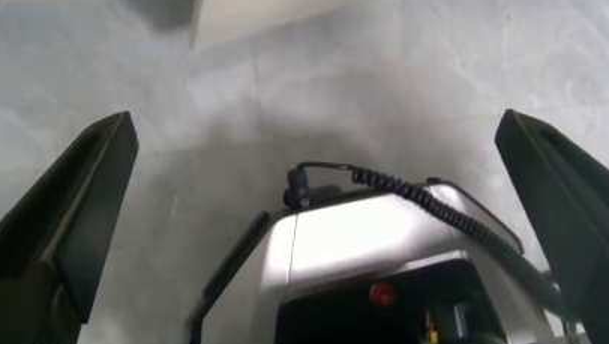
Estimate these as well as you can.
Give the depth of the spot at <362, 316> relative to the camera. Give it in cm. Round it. It's roughly 59 centimetres from the lens.
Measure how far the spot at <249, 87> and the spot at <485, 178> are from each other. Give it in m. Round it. Estimated: 0.47 metres.
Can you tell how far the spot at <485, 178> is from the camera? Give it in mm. It's roughly 919 millimetres from the lens.
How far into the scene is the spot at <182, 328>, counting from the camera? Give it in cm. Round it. Depth: 77 centimetres.
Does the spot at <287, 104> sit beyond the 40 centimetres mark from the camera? yes
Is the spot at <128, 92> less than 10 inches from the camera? no
